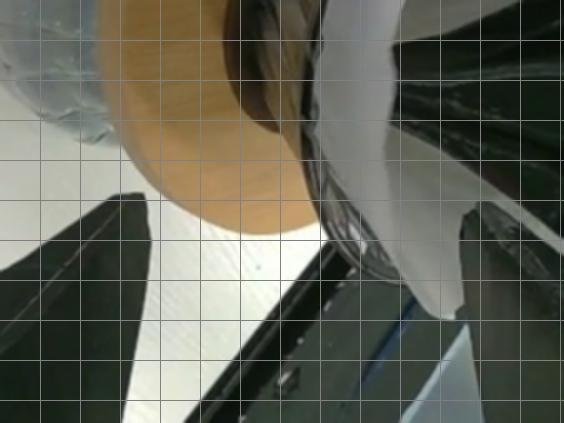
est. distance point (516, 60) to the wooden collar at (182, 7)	8.0cm
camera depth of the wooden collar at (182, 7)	19.5cm
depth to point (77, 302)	10.8cm
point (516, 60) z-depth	19.5cm
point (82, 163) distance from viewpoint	31.5cm
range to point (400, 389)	50.7cm
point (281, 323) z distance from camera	42.6cm
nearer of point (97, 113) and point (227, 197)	point (227, 197)
